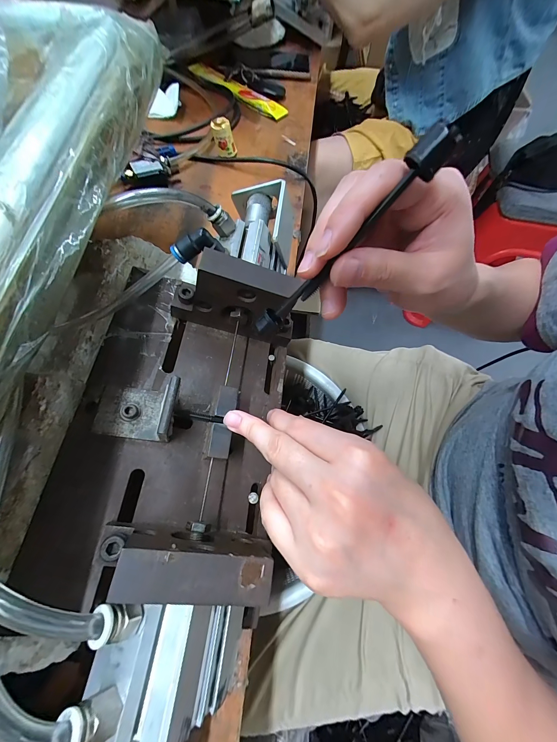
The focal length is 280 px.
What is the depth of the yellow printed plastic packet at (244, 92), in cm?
46.9
